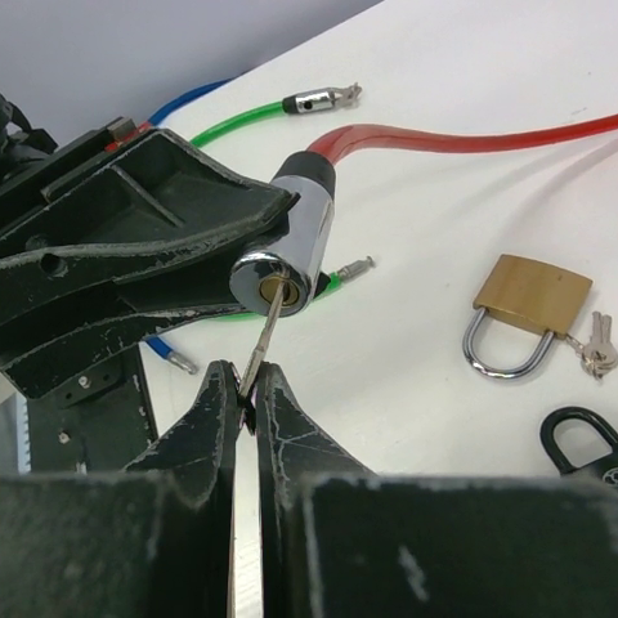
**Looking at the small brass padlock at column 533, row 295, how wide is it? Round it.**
6 cm.

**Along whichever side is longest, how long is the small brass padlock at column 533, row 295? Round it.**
10 cm.

